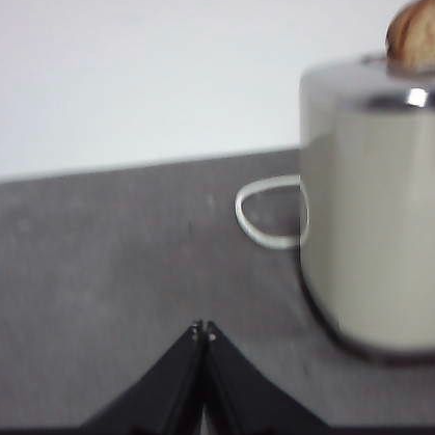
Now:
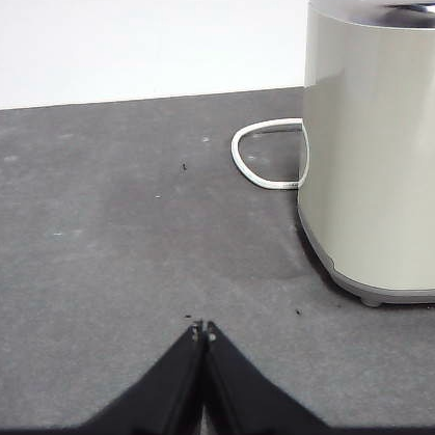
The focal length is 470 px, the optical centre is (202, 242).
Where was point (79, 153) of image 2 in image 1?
[89, 217]
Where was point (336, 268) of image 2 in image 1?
[341, 325]
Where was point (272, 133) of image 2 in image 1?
[274, 193]
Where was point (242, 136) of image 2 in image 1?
[245, 197]
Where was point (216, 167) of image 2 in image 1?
[221, 228]
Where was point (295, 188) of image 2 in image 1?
[297, 248]
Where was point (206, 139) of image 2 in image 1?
[210, 200]
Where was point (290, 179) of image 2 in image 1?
[292, 237]
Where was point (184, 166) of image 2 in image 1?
[190, 227]
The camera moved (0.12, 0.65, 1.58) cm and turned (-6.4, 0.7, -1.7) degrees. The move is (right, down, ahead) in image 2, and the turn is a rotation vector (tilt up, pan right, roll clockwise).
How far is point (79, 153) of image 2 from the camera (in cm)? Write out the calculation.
In image 1: (89, 217)
Lens distortion: small
Without the rotation = (89, 217) rotated by (6.4, -0.7, 1.7) degrees = (83, 160)
Shift in y = 160 - 153 = 7 px, too small to triangulate
Depth ≈ 57.5 cm
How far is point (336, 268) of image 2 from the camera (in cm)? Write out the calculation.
In image 1: (341, 325)
Lens distortion: small
Without the rotation = (341, 325) rotated by (6.4, -0.7, 1.7) degrees = (331, 275)
Shift in y = 275 - 268 = 7 px, too small to triangulate
Depth ≈ 31.4 cm
